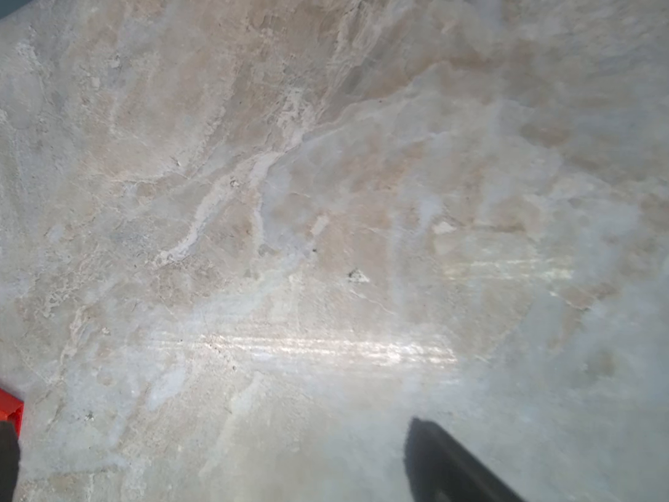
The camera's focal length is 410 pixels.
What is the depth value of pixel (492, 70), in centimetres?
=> 19.1 centimetres
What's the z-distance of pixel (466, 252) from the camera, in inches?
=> 8.2 inches
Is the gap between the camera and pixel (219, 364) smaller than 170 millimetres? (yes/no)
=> no
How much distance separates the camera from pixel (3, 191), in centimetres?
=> 21.7 centimetres
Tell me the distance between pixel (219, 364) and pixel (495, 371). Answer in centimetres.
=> 13.3 centimetres
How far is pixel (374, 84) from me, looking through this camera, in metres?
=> 0.194 metres
